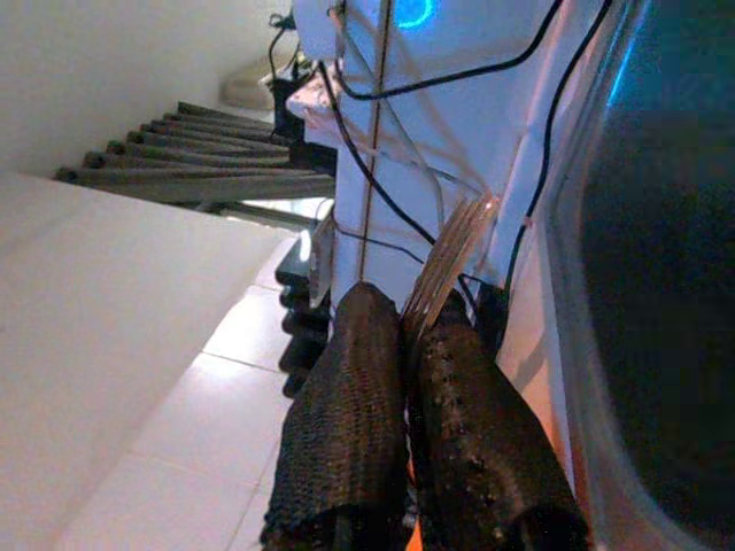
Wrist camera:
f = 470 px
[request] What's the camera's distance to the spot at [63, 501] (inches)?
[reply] 34
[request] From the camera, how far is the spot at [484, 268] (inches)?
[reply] 23
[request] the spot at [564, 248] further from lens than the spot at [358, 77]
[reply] nope
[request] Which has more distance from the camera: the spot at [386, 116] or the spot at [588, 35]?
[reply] spot at [386, 116]
